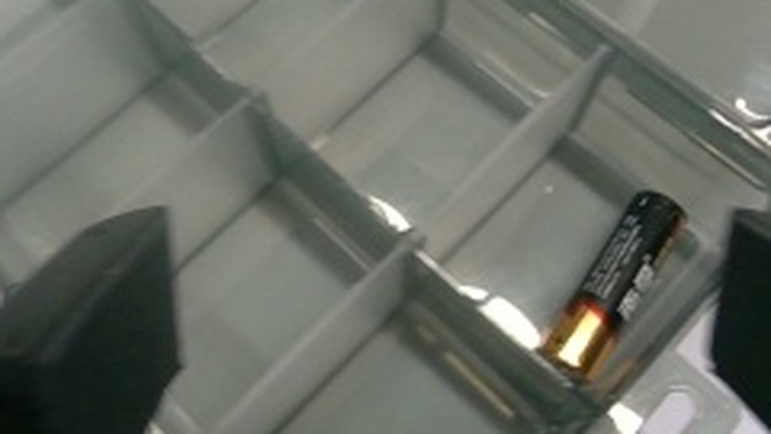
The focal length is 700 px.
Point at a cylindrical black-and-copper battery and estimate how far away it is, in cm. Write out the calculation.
Pixel: (579, 345)
Edge pixels: (592, 270), (638, 298)
Span in the image = √((638 − 592)² + (298 − 270)²) = 54 px
Physical span ≈ 1.2 cm
Distance = focal length × physical span ÷ span in the image = 700 × 1.2 ÷ 54 = 15.6 cm
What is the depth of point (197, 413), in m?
0.169
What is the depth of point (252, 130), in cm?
16.1
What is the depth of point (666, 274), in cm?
17.3
